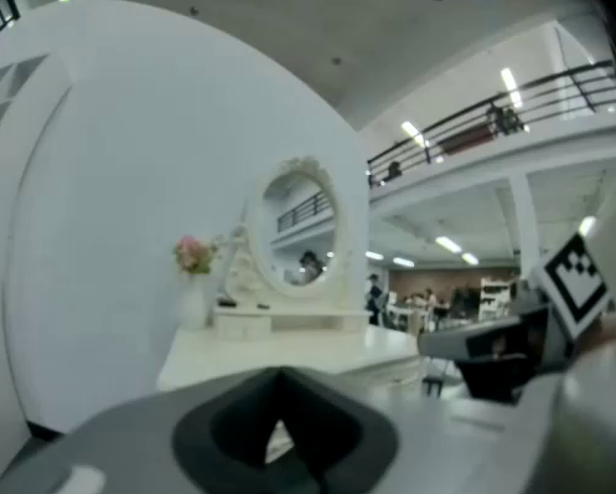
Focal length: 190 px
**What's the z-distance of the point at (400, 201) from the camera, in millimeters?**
3228 mm

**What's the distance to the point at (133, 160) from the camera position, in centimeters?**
54.0 cm

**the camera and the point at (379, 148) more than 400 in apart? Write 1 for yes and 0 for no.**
0

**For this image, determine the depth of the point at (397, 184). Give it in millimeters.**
3259 mm

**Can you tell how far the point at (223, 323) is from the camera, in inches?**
19.0 in

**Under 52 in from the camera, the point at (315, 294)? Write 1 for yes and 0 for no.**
1

